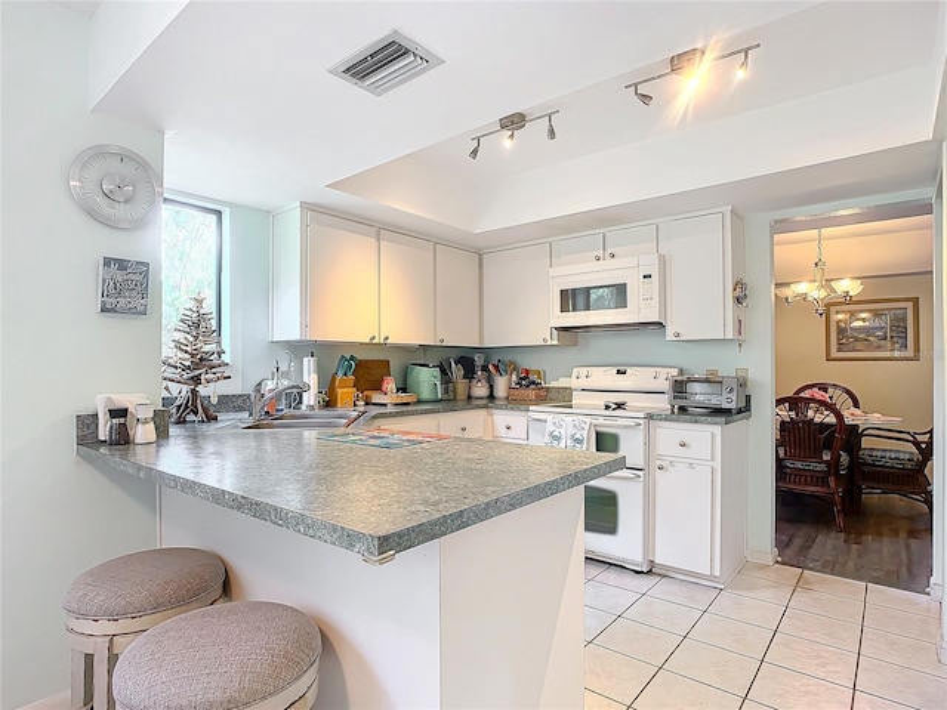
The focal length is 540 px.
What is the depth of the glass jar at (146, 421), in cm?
184.9
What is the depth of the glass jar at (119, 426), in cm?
183.2
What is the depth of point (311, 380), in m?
3.153
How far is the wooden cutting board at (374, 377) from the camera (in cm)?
375.8
